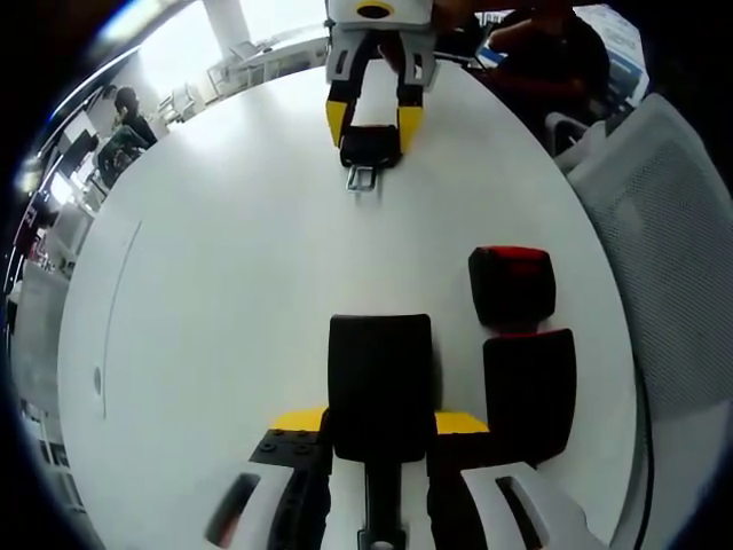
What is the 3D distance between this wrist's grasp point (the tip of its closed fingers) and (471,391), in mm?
52

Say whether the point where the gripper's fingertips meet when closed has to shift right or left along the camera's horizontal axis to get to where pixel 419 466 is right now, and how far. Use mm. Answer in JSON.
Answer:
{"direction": "right", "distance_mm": 20}

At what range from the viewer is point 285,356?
14.2 cm

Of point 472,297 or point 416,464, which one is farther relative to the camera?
point 472,297

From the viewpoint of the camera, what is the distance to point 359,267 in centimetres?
16.1

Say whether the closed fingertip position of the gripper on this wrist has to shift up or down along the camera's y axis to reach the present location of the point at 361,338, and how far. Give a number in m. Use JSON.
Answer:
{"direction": "up", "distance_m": 0.038}

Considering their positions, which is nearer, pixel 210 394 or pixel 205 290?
pixel 210 394

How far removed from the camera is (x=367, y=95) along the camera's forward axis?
0.856ft

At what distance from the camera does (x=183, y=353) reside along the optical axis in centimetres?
14.5

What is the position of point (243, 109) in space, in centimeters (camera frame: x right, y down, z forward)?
(-24.8, -33.5, 30.0)

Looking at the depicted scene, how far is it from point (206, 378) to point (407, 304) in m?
0.155

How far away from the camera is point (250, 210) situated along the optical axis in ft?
0.623

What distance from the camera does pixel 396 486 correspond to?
9.4 cm

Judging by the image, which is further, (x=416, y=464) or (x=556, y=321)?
(x=556, y=321)

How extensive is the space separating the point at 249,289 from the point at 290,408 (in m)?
0.089

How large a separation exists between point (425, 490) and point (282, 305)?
151 mm

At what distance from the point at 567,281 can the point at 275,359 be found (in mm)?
218

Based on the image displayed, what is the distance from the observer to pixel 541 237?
0.161m

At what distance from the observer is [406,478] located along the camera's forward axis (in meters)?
0.111

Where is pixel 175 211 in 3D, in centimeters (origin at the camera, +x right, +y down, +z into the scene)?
(-24.9, -9.9, 20.9)

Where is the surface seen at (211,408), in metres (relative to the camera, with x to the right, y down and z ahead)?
(-0.120, 0.084, 0.130)

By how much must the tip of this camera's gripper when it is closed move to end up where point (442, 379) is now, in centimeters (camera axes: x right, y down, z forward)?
(3.4, -0.8, 1.6)

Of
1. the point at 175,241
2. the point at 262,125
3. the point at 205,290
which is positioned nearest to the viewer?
the point at 205,290

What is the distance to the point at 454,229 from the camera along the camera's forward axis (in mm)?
167

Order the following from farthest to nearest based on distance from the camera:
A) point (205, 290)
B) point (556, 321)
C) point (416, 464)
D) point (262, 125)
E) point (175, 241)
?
point (262, 125)
point (175, 241)
point (205, 290)
point (556, 321)
point (416, 464)

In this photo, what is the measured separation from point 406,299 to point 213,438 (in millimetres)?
172

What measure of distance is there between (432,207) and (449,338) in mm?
99
